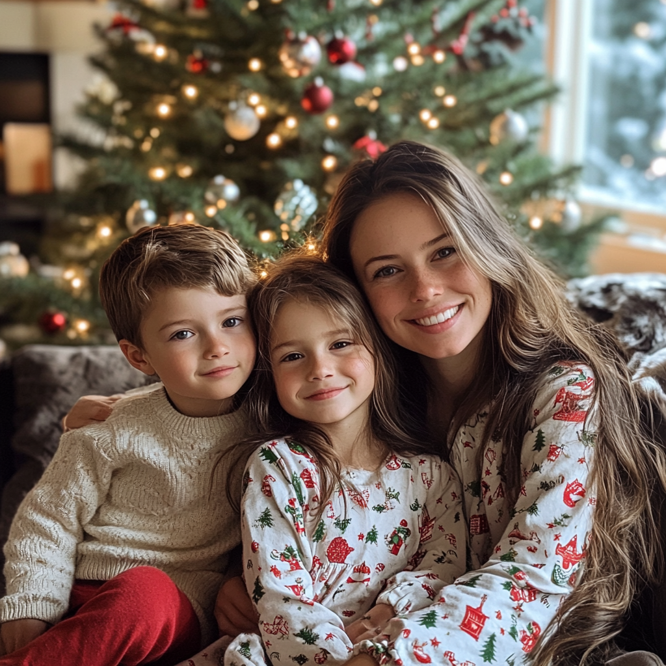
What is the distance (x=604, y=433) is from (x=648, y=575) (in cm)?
24

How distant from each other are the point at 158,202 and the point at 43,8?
2537mm

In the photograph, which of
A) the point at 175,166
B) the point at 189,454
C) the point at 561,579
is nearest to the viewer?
the point at 561,579

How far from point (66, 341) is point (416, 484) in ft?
5.36

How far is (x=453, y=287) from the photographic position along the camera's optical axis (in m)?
1.32

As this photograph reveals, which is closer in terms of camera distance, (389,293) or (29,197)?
(389,293)

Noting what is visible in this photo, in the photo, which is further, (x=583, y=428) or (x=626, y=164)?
(x=626, y=164)

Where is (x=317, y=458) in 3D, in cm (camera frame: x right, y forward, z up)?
(-2, 130, -20)

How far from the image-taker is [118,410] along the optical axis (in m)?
1.40

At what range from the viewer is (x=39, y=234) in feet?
15.5

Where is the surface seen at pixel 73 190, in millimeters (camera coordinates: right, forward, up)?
(-982, 3119, 540)

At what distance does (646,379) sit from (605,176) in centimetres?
251

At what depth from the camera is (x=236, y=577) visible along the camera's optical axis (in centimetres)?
134

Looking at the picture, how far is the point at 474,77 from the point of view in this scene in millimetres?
2678

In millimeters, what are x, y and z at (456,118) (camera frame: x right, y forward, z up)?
(403, 2699, 703)

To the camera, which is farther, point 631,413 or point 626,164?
point 626,164

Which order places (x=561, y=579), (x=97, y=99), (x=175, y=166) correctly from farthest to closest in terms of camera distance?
(x=97, y=99) > (x=175, y=166) > (x=561, y=579)

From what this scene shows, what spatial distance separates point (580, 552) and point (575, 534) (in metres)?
0.03

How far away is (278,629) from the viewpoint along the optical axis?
115 cm

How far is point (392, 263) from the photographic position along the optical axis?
1.34 meters

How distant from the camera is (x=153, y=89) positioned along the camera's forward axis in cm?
269

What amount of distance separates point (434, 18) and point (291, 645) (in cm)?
204

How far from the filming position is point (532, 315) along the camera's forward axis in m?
1.37
